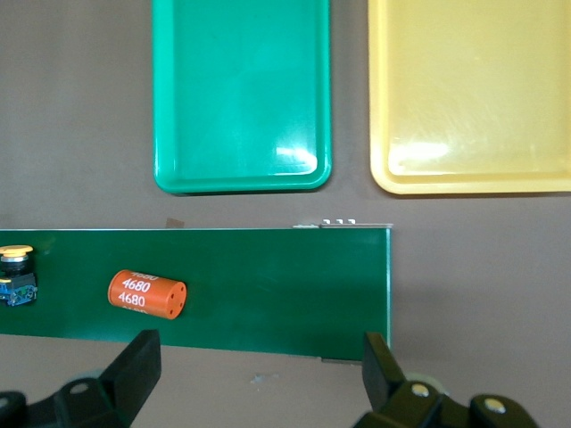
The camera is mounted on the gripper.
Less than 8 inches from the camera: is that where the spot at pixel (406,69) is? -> no
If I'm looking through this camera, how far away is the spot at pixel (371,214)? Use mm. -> Maybe 452 millimeters.
